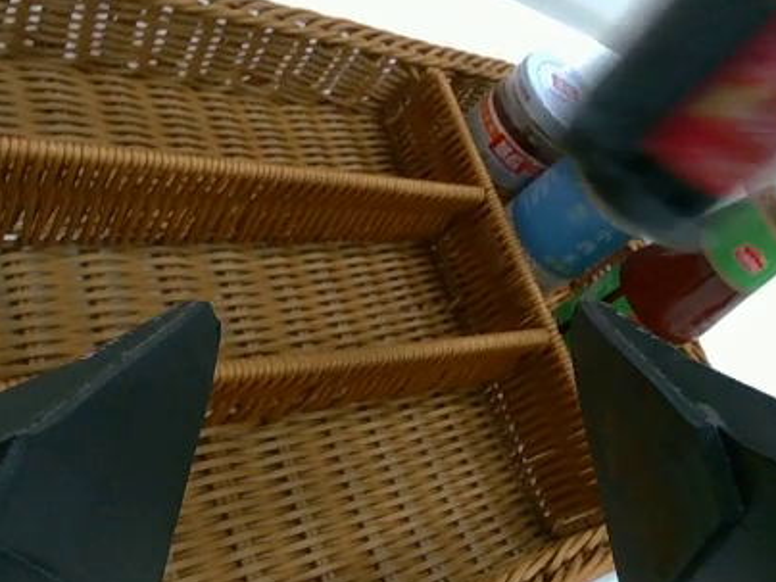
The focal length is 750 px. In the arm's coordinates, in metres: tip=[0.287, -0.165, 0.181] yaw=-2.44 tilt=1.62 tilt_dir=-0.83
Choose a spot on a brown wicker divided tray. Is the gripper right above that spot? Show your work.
Brown wicker divided tray: at (16, 225)
Spot straight below the gripper: (115, 554)
Error right in the image: about -0.069 m
Error up in the image: about 0.098 m
Image right, in the arm's axes = (cos(yaw), sin(yaw)) = (cos(-2.44), sin(-2.44)) = (-0.764, -0.645)
Image up, in the arm's axes = (-sin(yaw), cos(yaw)) = (0.645, -0.764)
Move = error right * image right + error up * image up = -0.069 * (-0.764, -0.645) + 0.098 * (0.645, -0.764) = (0.116, -0.030) m
Target = tip + move = (0.287, -0.165) + (0.116, -0.030) = (0.403, -0.195) m
Distance to move = sqrt(0.116^2 + (-0.030)^2) = 0.120 m
Lined up (within 0.02 m)? 0.120 >= 0.02, so no
